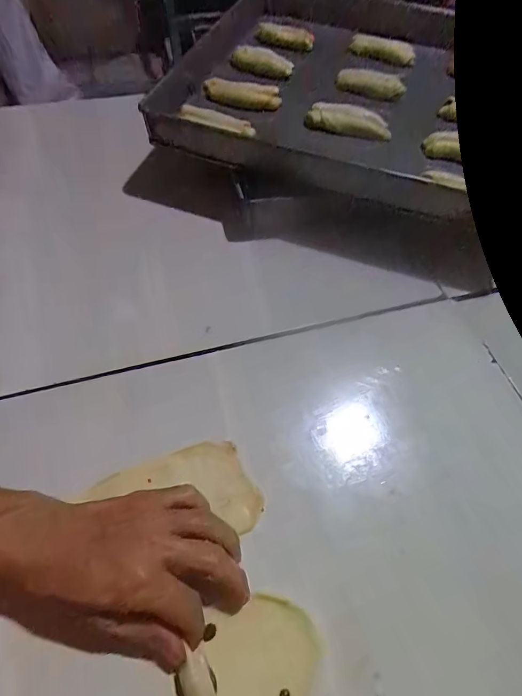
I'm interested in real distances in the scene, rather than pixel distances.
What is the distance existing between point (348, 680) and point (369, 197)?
44.6 centimetres

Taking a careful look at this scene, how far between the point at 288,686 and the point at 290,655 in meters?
0.017

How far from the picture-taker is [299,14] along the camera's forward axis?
2.146 ft

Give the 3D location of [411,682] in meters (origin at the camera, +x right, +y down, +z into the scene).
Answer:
(0.147, 0.326, 0.376)

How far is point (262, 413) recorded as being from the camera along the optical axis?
44.2 centimetres

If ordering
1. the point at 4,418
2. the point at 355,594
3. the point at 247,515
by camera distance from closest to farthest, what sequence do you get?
the point at 247,515 → the point at 4,418 → the point at 355,594

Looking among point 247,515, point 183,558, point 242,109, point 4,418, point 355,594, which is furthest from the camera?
point 242,109

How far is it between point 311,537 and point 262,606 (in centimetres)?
17.6

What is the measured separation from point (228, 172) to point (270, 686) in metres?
0.500

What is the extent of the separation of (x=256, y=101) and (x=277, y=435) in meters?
0.452

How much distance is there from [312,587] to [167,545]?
6.87 inches

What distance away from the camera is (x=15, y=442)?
0.362 metres

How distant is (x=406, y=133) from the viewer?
596 millimetres

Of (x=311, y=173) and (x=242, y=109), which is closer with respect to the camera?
(x=311, y=173)

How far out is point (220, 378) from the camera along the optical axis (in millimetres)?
412

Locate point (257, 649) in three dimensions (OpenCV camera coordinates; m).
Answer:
(-0.002, 0.217, 0.278)

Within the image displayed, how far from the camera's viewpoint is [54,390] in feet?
1.218

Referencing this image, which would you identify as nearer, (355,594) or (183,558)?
(183,558)

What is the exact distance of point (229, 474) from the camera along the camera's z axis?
337mm

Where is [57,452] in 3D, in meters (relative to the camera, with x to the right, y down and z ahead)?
(-0.199, 0.102, 0.378)

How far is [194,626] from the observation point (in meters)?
0.267

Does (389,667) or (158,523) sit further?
(389,667)

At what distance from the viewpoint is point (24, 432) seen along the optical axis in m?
0.364
